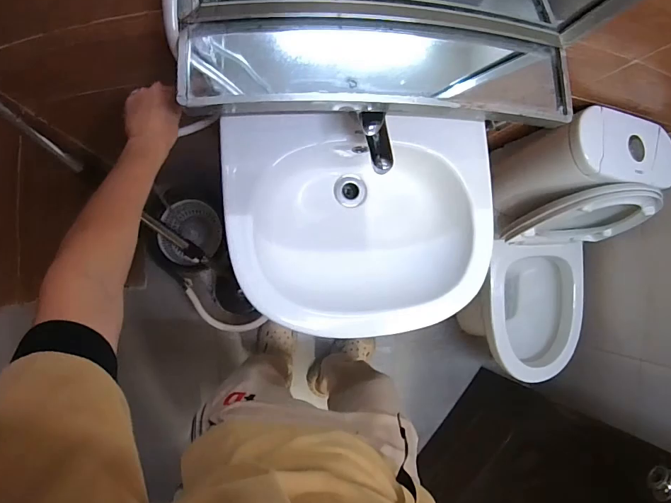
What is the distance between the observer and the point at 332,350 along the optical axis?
1452 mm

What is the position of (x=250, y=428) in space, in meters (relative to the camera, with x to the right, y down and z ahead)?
(-0.109, 0.227, 0.521)

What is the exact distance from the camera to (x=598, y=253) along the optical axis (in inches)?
44.83

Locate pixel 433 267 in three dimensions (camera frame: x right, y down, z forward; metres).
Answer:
(0.176, 0.027, 0.773)

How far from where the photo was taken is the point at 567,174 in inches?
32.30

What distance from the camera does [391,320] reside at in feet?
2.29

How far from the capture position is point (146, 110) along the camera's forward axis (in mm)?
486

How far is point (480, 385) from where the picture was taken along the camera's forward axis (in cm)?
141.8

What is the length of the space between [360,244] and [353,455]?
1.310 ft

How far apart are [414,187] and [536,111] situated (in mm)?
310

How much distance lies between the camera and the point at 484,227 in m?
0.70

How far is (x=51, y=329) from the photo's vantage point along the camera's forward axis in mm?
241

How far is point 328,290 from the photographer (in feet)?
2.29

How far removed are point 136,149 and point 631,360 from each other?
1.28 meters

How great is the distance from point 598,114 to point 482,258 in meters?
0.40

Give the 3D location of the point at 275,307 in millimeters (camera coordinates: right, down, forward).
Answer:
(-89, 83, 645)

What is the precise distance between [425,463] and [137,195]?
4.277ft
